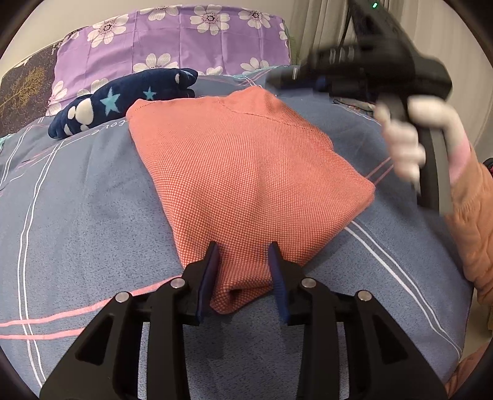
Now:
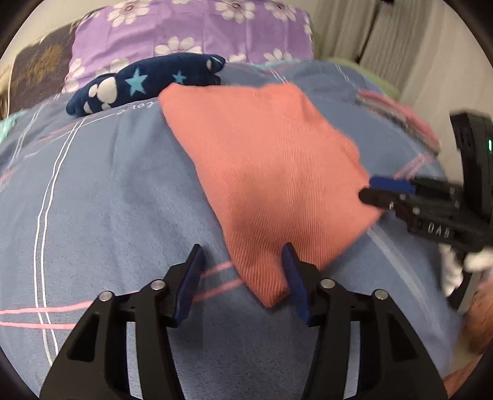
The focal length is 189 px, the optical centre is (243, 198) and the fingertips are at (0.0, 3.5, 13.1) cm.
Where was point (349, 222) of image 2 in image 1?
[326, 216]
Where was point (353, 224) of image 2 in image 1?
[331, 219]
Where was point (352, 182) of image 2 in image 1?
[327, 174]
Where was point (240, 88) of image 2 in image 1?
[205, 97]
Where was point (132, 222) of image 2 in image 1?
[96, 236]
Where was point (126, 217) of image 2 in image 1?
[92, 231]
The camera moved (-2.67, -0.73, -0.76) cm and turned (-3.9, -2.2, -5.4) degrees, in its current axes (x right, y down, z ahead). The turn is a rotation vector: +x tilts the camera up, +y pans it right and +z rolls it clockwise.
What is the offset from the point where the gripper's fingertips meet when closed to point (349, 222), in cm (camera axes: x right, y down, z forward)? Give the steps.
In image 1: (326, 216)
Lens distortion: too large to triangulate
Depth ≈ 14.1 cm
Right of the camera ≈ 9.0 cm
Down from the camera ≈ 2.0 cm
From the fingertips = (right, down, depth) − fingertips = (9.0, 2.0, 14.1) − (0.0, 3.5, 13.1) = (9.0, -1.5, 1.0) cm
Would closing now pinch that exact spot? no
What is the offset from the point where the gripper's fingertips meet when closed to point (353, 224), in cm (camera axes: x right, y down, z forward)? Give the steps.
In image 1: (331, 219)
Lens distortion: too large to triangulate
Depth ≈ 14.0 cm
Right of the camera ≈ 9.4 cm
Down from the camera ≈ 2.2 cm
From the fingertips = (right, down, depth) − fingertips = (9.4, 2.2, 14.0) − (0.0, 3.5, 13.1) = (9.4, -1.3, 0.9) cm
Would closing now pinch that exact spot? no
